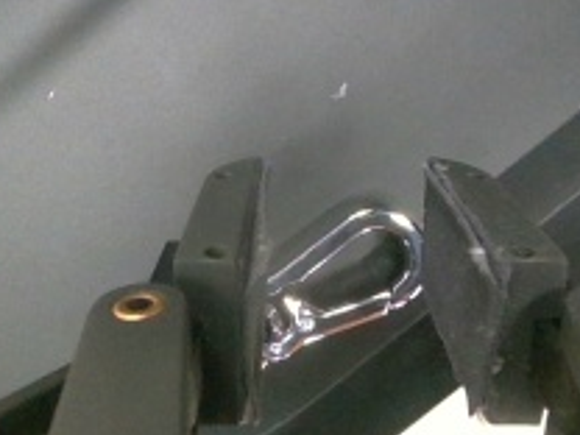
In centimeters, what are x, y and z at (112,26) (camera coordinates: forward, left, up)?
(13.0, 3.9, 4.2)

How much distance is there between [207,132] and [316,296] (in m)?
0.05

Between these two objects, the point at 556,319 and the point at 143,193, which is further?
the point at 143,193

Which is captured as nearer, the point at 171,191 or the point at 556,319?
the point at 556,319

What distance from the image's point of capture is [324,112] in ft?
0.46

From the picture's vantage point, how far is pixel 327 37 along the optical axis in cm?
13.5

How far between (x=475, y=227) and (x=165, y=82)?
0.08 metres

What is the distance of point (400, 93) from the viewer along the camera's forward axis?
140mm

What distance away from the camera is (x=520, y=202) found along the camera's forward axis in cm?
14.7

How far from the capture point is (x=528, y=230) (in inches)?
3.19

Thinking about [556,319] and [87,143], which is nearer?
[556,319]

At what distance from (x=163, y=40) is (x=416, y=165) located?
0.07 meters

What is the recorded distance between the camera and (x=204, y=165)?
0.14 meters

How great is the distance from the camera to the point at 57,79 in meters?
0.13

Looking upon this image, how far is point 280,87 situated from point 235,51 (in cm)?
1.3

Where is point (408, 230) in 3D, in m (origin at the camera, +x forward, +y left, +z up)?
(0.145, -0.028, -0.003)

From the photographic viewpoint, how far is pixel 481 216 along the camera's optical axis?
0.09 m

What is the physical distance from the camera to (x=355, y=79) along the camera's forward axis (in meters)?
0.14

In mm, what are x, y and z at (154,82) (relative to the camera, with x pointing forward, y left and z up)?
(134, 30, 30)

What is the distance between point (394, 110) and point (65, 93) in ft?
0.24

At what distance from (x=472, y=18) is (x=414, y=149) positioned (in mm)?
33
